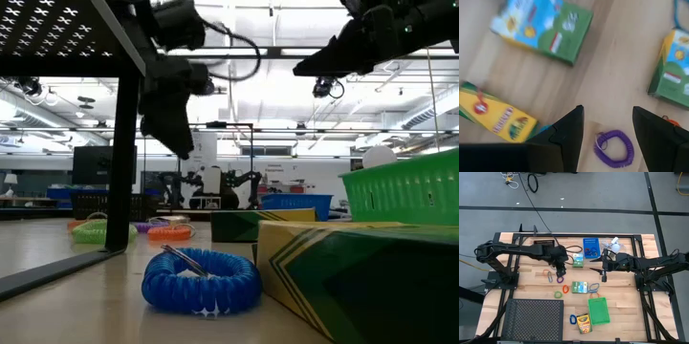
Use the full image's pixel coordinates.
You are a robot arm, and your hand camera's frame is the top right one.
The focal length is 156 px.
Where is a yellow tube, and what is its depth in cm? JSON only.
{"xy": [488, 112], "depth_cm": 17.8}
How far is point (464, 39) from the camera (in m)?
0.199
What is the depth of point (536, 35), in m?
0.187
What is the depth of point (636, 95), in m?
0.223
